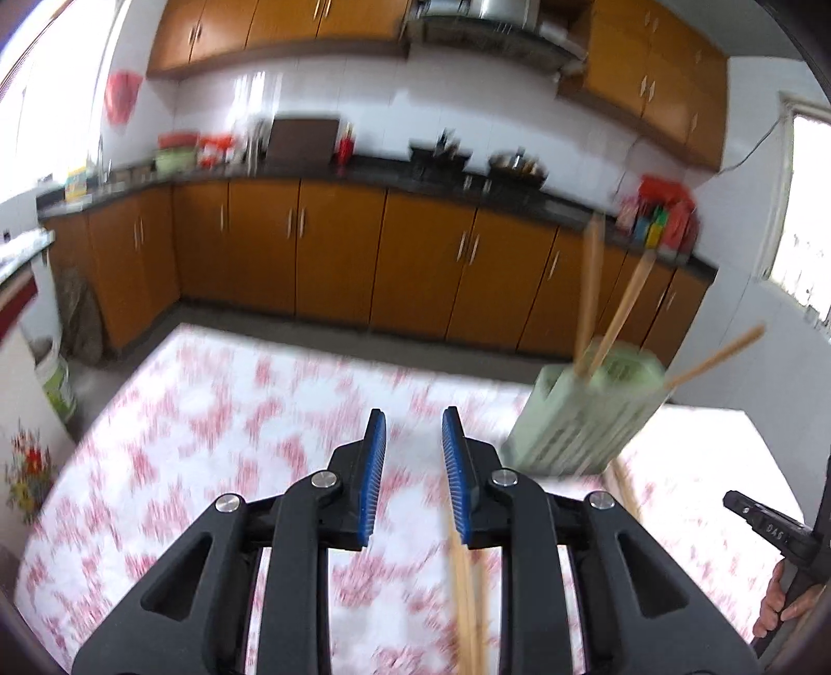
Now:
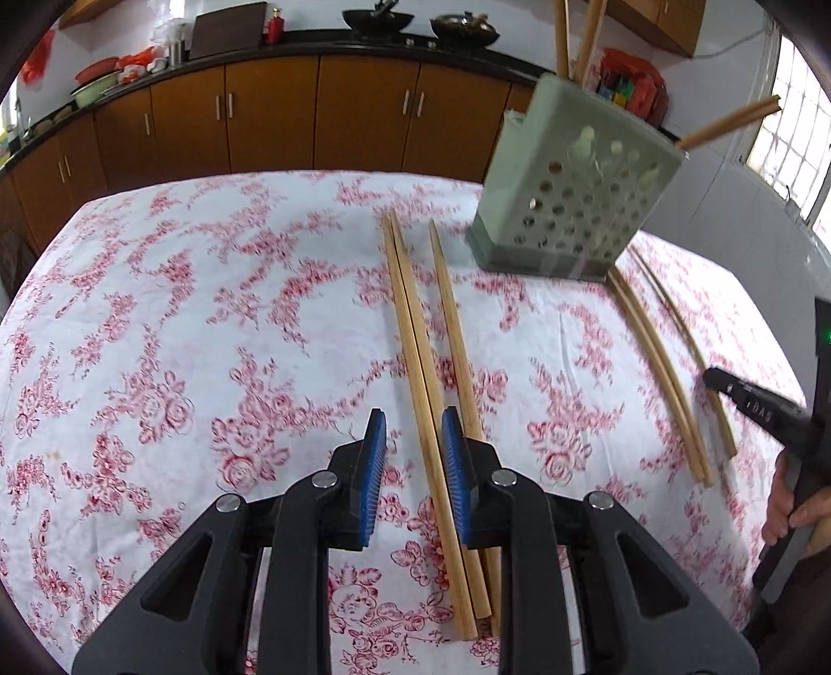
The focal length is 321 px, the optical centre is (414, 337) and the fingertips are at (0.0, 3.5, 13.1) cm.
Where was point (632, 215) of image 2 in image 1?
[626, 433]
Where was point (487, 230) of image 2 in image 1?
[517, 452]
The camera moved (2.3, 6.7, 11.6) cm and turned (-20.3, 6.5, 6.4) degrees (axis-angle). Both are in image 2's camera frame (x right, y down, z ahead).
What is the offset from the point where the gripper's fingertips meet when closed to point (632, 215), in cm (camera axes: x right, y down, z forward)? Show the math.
Same point in image 1: (626, 433)
Lens distortion: too large to triangulate
Depth ≈ 18.8 cm
Right of the camera ≈ 16.5 cm
Down from the camera ≈ -9.2 cm
From the fingertips = (right, down, depth) − fingertips = (16.5, -9.2, 18.8) − (0.0, 3.5, 13.1) = (16.5, -12.7, 5.7) cm
Between the fingers? no
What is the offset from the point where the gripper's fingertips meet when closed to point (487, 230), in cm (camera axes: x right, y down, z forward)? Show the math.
Same point in image 1: (517, 452)
Lens distortion: too large to triangulate
Depth ≈ 21.3 cm
Right of the camera ≈ 5.2 cm
Down from the camera ≈ -7.5 cm
From the fingertips = (right, down, depth) − fingertips = (5.2, -7.5, 21.3) − (0.0, 3.5, 13.1) = (5.2, -11.0, 8.2) cm
Between the fingers? no
